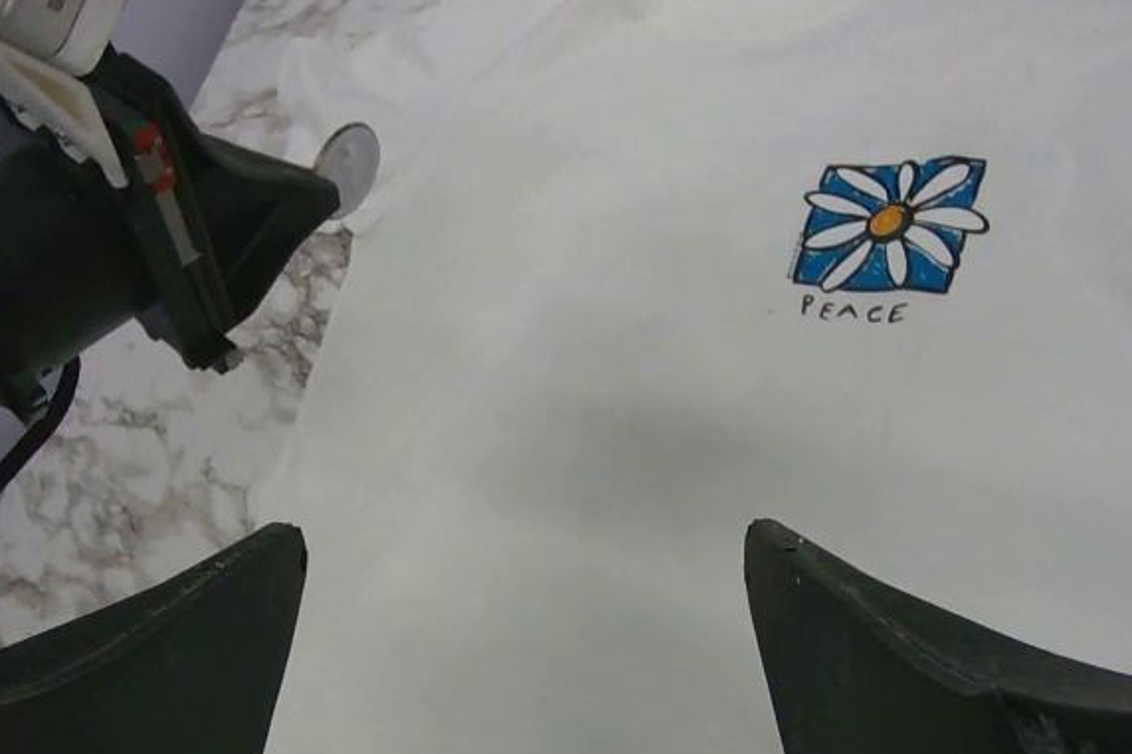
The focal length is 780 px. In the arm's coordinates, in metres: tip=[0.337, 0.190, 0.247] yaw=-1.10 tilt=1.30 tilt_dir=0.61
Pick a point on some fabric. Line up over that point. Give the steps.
Fabric: pixel (733, 242)
Spot straight below the gripper: (778, 664)
Offset right in the picture ≈ 0.005 m, ignoring height (the point only appears left of the landing spot because of the viewpoint)
Offset up in the picture ≈ 0.214 m
Picture right, in the arm's axes = (cos(yaw), sin(yaw)) = (cos(-1.10), sin(-1.10)) = (0.454, -0.891)
Picture up, in the arm's axes = (-sin(yaw), cos(yaw)) = (0.891, 0.454)
Move = offset right × picture right + offset up × picture up = 0.005 × (0.454, -0.891) + 0.214 × (0.891, 0.454) = (0.193, 0.093) m
New position = tip + move = (0.337, 0.190) + (0.193, 0.093) = (0.530, 0.283) m
Distance to move = √(0.193² + 0.093²) = 0.214 m
Lined up to begin with (within 0.02 m)? 0.214 ≥ 0.02, so no
